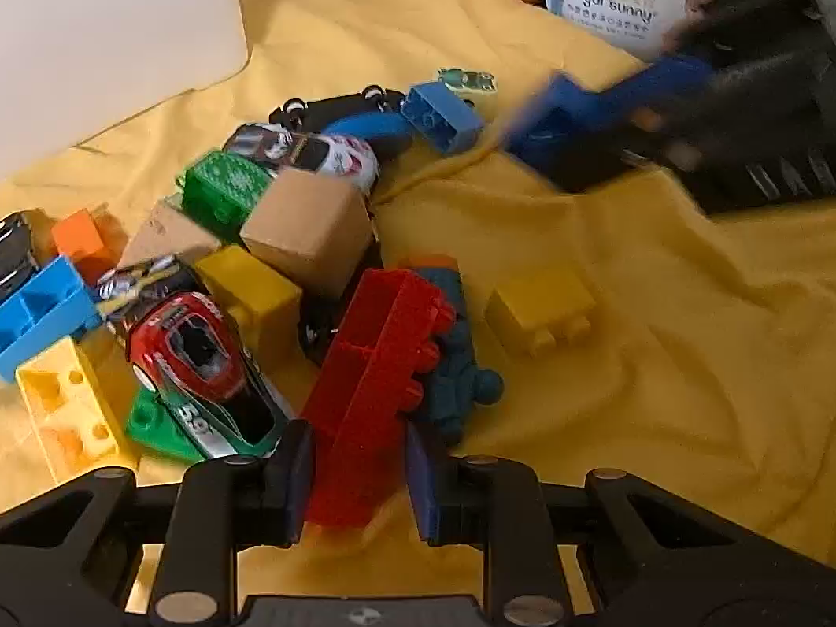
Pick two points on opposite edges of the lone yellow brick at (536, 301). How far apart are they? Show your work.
True size ≈ 2.7 cm
Edges: (526, 273), (555, 349)
Size in pixels = √((555 − 526)² + (349 − 273)²) = 81 px
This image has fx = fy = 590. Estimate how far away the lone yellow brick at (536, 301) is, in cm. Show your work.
Distance = focal length × true size ÷ size in pixels = 590 × 2.7 ÷ 81 = 19.7 cm
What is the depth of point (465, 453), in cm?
17.1
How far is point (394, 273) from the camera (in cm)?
15.8
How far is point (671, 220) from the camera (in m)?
0.218
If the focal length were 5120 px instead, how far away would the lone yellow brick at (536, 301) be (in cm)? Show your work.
Distance = focal length × true size ÷ size in pixels = 5120 × 2.7 ÷ 81 = 170.7 cm
